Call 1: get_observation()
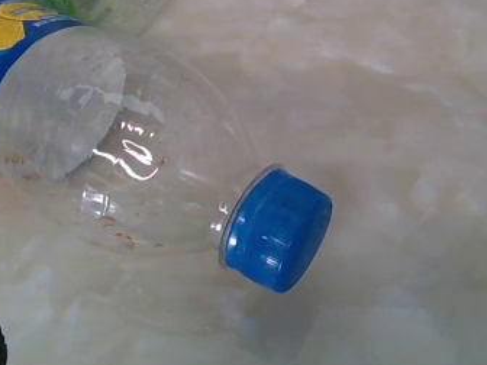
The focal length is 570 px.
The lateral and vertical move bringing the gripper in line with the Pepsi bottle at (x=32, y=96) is 71 millimeters left and 6 millimeters up.
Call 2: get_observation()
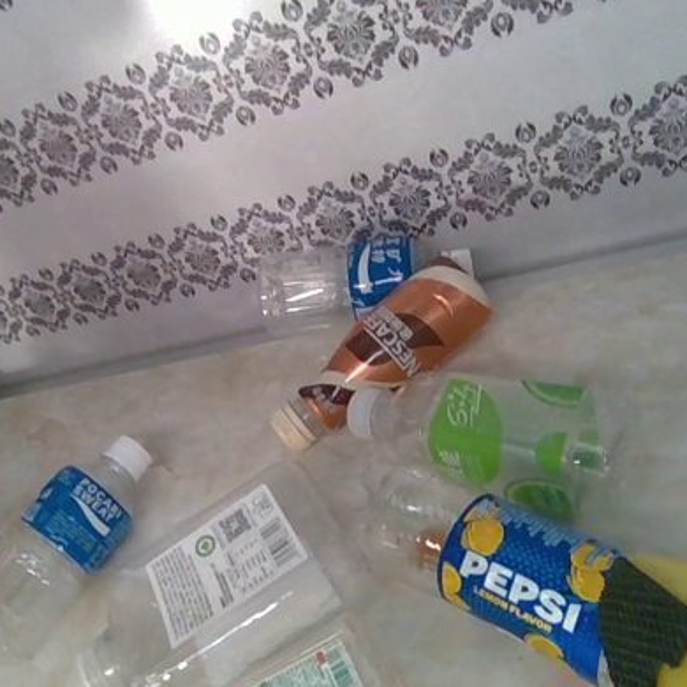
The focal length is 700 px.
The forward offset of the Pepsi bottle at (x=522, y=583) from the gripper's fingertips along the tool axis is 151 millimeters.
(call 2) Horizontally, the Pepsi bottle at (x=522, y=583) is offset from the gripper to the right.
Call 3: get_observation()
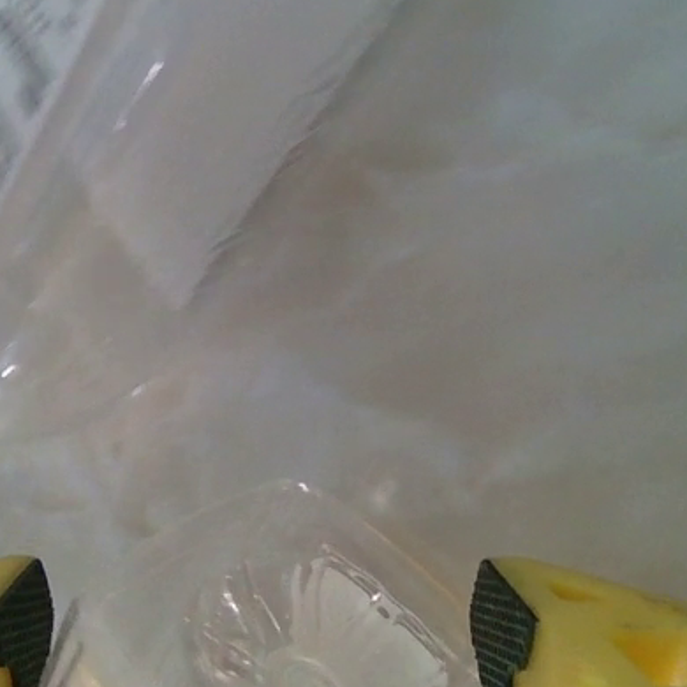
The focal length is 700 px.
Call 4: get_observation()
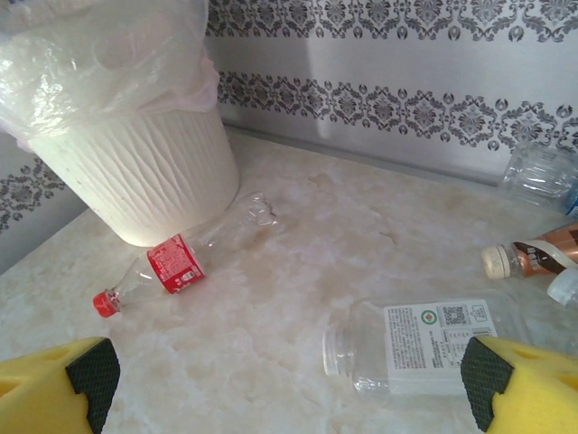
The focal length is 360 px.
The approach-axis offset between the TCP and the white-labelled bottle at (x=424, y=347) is 142 millimeters.
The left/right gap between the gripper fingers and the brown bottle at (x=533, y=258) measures 231 millimeters right.
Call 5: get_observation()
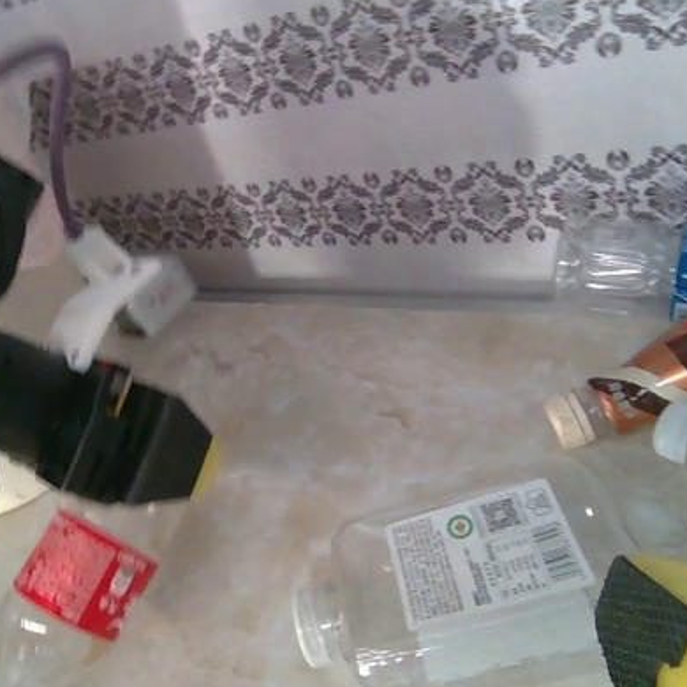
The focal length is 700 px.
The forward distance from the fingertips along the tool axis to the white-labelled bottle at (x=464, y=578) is 170 millimeters.
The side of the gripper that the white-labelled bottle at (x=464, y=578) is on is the right.
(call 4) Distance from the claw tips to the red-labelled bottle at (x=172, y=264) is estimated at 348 millimeters.
